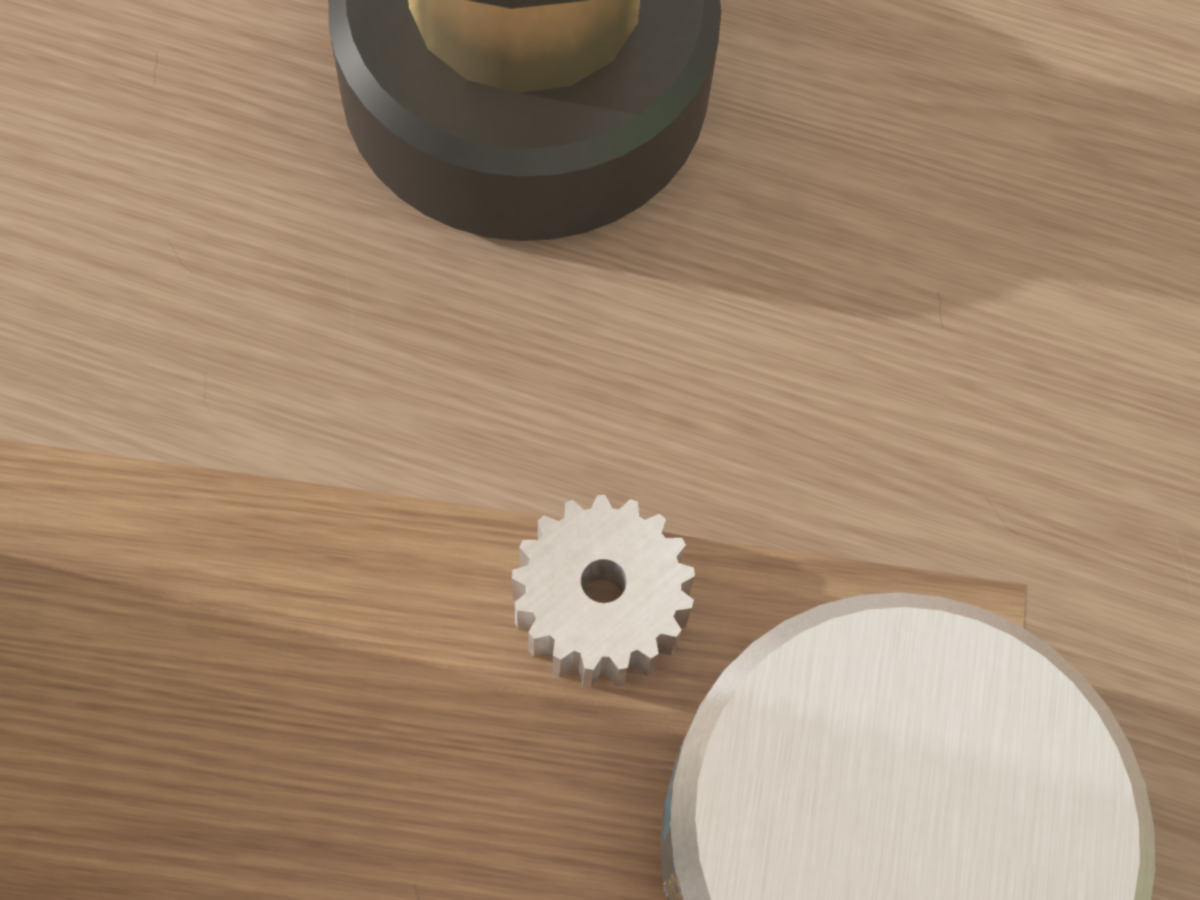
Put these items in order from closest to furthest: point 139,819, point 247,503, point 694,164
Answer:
1. point 139,819
2. point 247,503
3. point 694,164

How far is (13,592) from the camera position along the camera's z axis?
357 millimetres

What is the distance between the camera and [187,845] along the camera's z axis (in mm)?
340

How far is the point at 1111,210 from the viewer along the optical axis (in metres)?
0.399

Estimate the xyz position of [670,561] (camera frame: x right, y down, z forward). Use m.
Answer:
(0.014, 0.022, 0.350)

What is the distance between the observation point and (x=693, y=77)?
0.369 metres

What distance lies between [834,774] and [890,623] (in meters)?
0.030

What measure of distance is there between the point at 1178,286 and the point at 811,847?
0.160m

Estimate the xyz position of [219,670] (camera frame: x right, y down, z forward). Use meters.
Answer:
(-0.074, 0.043, 0.353)

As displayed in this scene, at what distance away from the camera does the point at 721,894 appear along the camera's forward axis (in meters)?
0.306

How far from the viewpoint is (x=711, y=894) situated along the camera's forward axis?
1.003 feet

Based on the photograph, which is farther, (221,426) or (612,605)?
(221,426)

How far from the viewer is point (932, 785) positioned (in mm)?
314

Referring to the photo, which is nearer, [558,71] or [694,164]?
[558,71]

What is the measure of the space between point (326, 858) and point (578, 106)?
15.5cm

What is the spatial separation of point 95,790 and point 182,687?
0.025 m

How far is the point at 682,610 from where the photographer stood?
1.140ft
